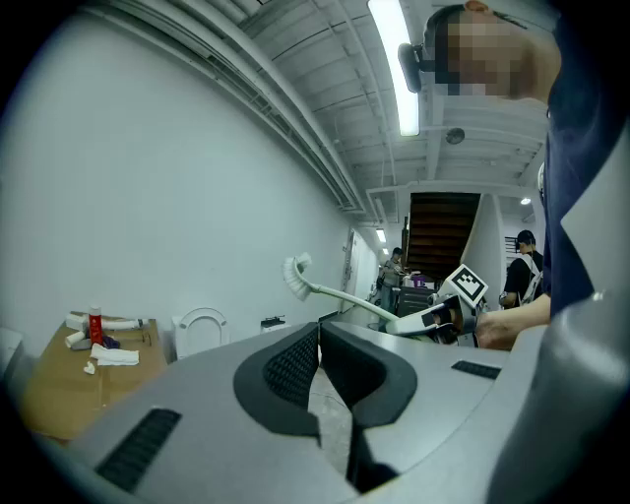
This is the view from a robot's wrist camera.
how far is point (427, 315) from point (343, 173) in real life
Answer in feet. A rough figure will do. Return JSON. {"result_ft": 7}
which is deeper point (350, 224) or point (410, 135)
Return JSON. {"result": "point (350, 224)"}
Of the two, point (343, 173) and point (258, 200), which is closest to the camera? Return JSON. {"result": "point (258, 200)"}
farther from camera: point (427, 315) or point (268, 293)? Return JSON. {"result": "point (268, 293)"}
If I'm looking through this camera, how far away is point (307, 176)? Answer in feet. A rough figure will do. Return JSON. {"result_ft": 7}
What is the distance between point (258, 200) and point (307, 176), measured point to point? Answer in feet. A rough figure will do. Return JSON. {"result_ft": 3}
